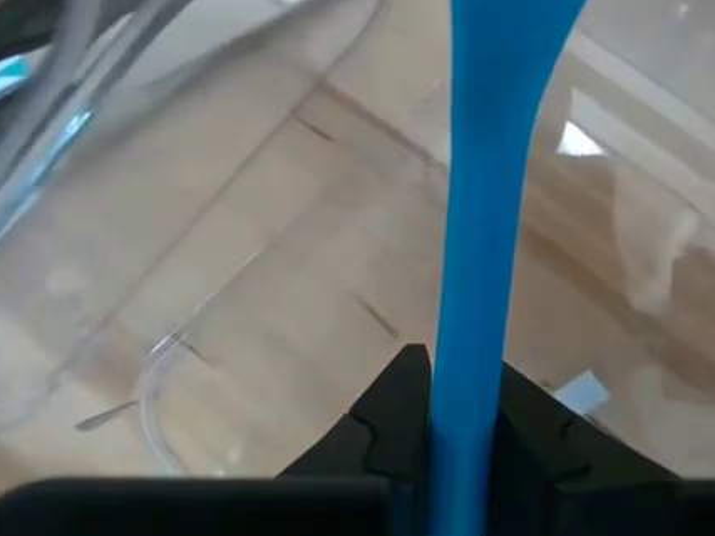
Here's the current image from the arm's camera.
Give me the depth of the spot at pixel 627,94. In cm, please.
13.0 cm.
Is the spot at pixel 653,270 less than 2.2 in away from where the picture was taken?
No
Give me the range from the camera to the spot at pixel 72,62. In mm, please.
176 mm.
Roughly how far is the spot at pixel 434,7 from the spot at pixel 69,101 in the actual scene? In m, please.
I get 0.119 m.
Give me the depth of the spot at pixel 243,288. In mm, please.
It's 172 mm away.
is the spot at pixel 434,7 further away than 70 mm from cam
Yes
